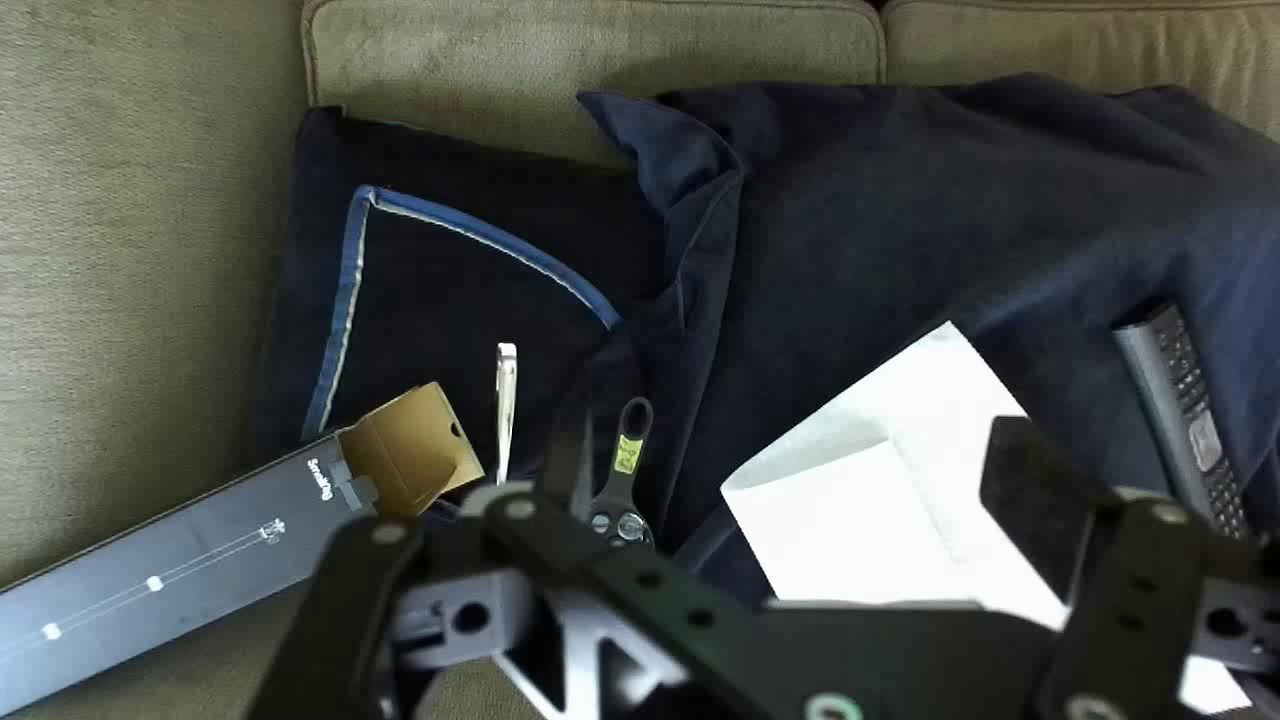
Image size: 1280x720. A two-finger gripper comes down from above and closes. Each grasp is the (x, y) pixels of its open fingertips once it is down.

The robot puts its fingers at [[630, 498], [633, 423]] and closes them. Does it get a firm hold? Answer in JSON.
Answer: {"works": false, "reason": "too_narrow"}

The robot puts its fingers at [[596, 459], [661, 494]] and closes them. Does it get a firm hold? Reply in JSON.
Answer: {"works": true}

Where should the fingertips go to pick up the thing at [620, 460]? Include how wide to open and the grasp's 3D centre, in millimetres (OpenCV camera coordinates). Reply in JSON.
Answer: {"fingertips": [[607, 453], [656, 467]], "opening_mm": 40, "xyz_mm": [-10, 76, 570]}

